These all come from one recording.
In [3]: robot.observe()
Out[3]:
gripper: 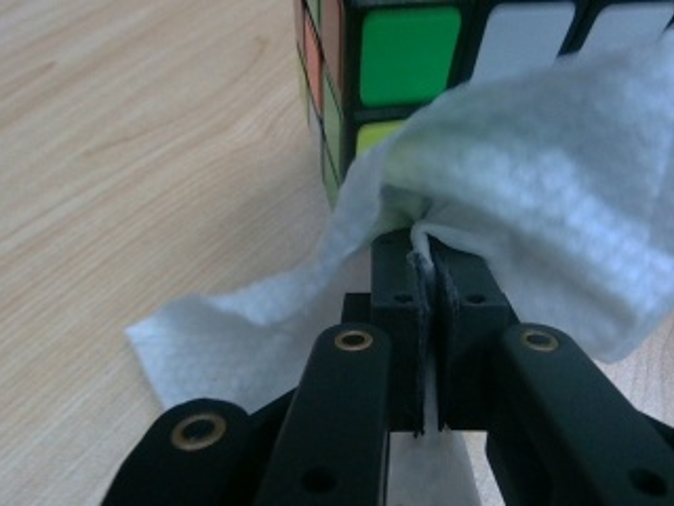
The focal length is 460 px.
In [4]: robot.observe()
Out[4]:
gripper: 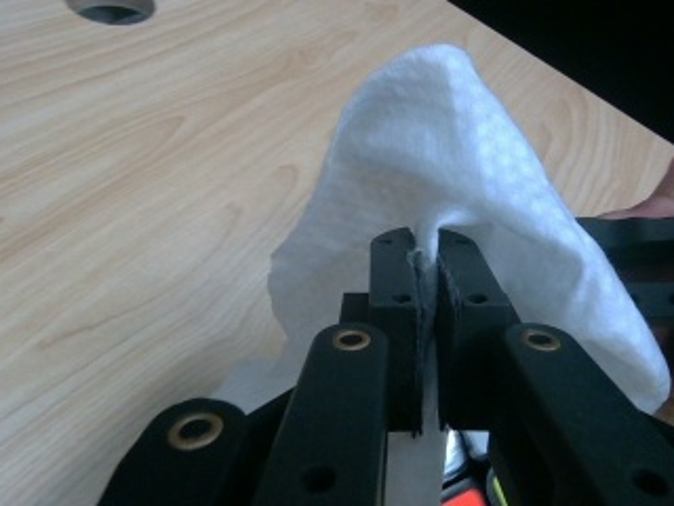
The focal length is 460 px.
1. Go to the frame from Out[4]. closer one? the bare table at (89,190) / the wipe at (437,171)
The wipe, I think.
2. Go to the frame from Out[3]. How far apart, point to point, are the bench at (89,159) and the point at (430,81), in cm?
It comes to 15.3cm.
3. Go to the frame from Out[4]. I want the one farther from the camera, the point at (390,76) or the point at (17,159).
Probably the point at (17,159).
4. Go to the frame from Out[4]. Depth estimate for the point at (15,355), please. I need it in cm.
I'd estimate 17.3cm.
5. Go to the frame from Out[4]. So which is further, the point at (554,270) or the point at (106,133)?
The point at (106,133) lies farther out.
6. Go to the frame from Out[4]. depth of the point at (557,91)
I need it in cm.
Close to 36.9cm.
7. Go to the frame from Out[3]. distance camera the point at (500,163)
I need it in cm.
Looks like 8.8cm.
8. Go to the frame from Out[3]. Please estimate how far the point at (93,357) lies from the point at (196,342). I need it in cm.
Roughly 3.1cm in a straight line.
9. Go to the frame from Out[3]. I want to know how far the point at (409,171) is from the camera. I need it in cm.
Approximately 9.7cm.
